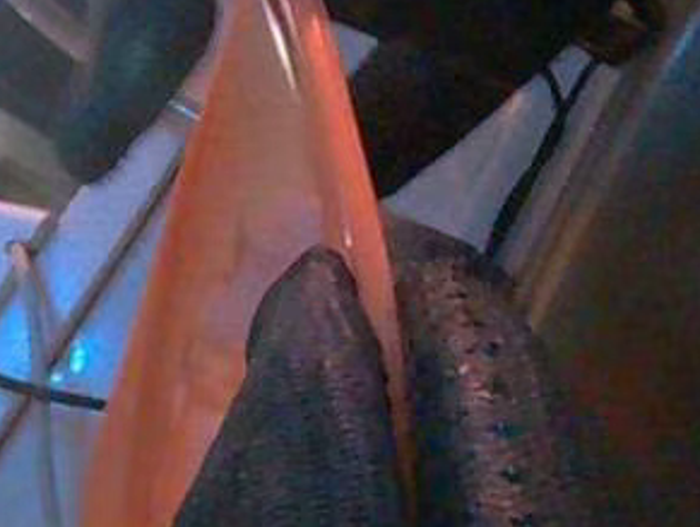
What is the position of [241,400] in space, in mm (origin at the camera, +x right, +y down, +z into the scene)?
(-8, 10, 72)

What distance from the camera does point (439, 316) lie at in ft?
0.25

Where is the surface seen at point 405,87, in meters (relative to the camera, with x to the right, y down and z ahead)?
(0.010, -0.032, 0.176)

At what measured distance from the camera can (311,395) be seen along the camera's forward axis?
0.07 meters

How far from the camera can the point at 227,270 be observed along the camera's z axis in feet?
0.55

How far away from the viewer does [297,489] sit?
0.06 m

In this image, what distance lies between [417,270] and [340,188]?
1.6 cm

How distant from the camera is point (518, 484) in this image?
0.207 ft

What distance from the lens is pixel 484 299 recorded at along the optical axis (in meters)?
0.08

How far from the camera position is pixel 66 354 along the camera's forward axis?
0.53 m

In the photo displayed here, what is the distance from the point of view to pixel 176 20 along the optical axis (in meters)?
0.17

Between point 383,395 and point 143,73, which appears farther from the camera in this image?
point 143,73

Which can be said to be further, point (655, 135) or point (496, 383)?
point (655, 135)

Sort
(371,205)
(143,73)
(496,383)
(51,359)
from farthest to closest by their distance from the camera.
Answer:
(51,359)
(143,73)
(371,205)
(496,383)

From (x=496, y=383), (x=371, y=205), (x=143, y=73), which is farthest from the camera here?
(x=143, y=73)

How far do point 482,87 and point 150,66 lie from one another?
2.46 inches

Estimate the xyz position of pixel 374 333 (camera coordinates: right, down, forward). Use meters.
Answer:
(0.002, 0.006, 0.078)

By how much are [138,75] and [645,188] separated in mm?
390

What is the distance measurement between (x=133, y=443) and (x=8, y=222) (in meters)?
0.35

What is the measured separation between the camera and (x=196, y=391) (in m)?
0.18

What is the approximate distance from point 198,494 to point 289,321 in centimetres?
1.6

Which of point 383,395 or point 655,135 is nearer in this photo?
point 383,395

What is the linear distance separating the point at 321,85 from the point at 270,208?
0.04 meters
